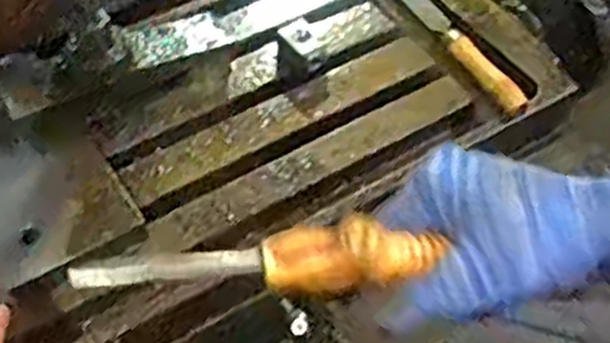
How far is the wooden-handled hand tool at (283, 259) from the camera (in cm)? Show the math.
Edges: (80, 288), (404, 230)
True span parallel to the image plane: about 13.7 cm
Span in pixels = sqrt((404 - 80)^2 + (288 - 230)^2) = 329 px
Focal length: about 820 px
Distance from the camera = focal length * true span / span in pixels = 820 * 13.7 / 329 = 34.1 cm
